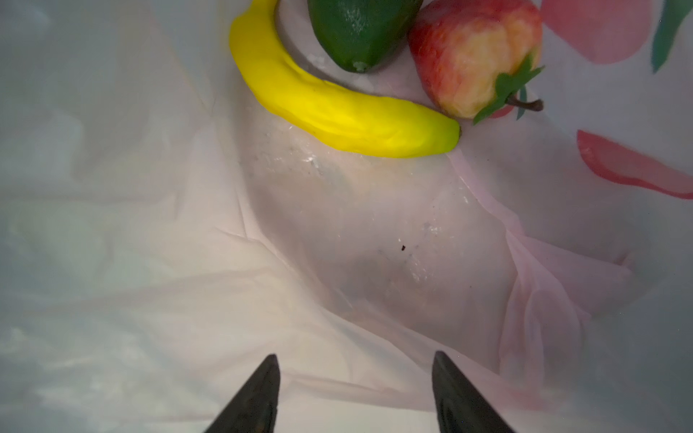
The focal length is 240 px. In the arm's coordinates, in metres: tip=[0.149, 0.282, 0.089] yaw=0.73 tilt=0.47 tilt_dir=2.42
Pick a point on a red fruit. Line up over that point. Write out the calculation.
Red fruit: pixel (476, 56)
Spot straight below the gripper: (355, 300)
Error right in the image ≈ 0.063 m
Error up in the image ≈ 0.132 m
Image right, in the arm's axes = (cos(yaw), sin(yaw)) = (cos(0.73), sin(0.73)) = (0.745, 0.667)
Image up, in the arm's axes = (-sin(yaw), cos(yaw)) = (-0.667, 0.745)
Move = error right × image right + error up × image up = 0.063 × (0.745, 0.667) + 0.132 × (-0.667, 0.745) = (-0.041, 0.140) m
New position = tip + move = (0.149, 0.282) + (-0.041, 0.140) = (0.108, 0.422) m
Length of the move = √((-0.041)² + 0.140²) = 0.146 m
Lined up to begin with (within 0.02 m)? 0.146 ≥ 0.02, so no
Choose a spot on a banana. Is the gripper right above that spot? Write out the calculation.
Banana: pixel (338, 112)
Spot straight below the gripper: (355, 300)
Error right in the image ≈ -0.011 m
Error up in the image ≈ 0.113 m
Image right, in the arm's axes = (cos(yaw), sin(yaw)) = (cos(0.73), sin(0.73)) = (0.745, 0.667)
Image up, in the arm's axes = (-sin(yaw), cos(yaw)) = (-0.667, 0.745)
Move = error right × image right + error up × image up = -0.011 × (0.745, 0.667) + 0.113 × (-0.667, 0.745) = (-0.084, 0.077) m
New position = tip + move = (0.149, 0.282) + (-0.084, 0.077) = (0.065, 0.359) m
Length of the move = √((-0.084)² + 0.077²) = 0.114 m
Lined up (within 0.02 m)? 0.114 ≥ 0.02, so no
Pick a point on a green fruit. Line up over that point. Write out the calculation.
Green fruit: pixel (356, 30)
Spot straight below the gripper: (355, 300)
Error right in the image ≈ 0.000 m
Error up in the image ≈ 0.150 m
Image right, in the arm's axes = (cos(yaw), sin(yaw)) = (cos(0.73), sin(0.73)) = (0.745, 0.667)
Image up, in the arm's axes = (-sin(yaw), cos(yaw)) = (-0.667, 0.745)
Move = error right × image right + error up × image up = 0.000 × (0.745, 0.667) + 0.150 × (-0.667, 0.745) = (-0.100, 0.112) m
New position = tip + move = (0.149, 0.282) + (-0.100, 0.112) = (0.049, 0.394) m
Length of the move = √((-0.100)² + 0.112²) = 0.150 m
Lined up to begin with (within 0.02 m)? 0.150 ≥ 0.02, so no
